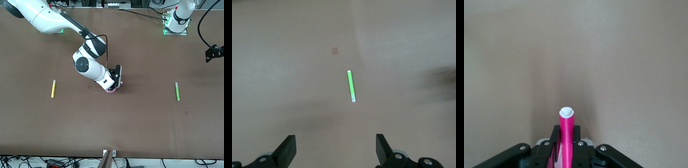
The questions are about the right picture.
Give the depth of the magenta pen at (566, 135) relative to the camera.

Its depth is about 144 millimetres.

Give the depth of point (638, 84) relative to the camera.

Its depth is about 288 millimetres.

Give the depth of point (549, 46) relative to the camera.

Its depth is about 350 millimetres.

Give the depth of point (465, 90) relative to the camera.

Its depth is about 340 millimetres.

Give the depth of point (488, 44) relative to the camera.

Its depth is about 379 millimetres.

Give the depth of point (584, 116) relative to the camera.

Its depth is about 282 millimetres.

